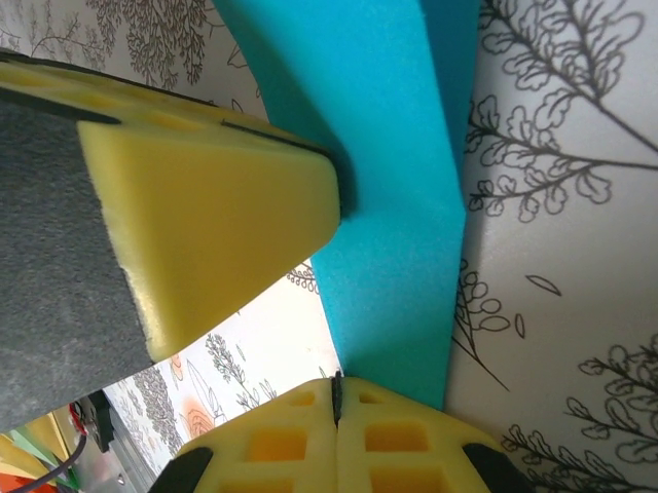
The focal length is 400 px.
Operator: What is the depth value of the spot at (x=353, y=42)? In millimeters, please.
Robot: 63 mm
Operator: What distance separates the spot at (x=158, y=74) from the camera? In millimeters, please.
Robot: 119 mm
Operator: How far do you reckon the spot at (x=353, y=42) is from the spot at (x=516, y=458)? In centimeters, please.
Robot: 7.4 cm
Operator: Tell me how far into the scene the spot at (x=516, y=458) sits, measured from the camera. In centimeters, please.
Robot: 6.8 cm
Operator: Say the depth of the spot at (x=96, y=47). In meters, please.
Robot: 0.146 m
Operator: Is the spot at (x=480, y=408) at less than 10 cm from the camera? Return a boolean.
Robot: True
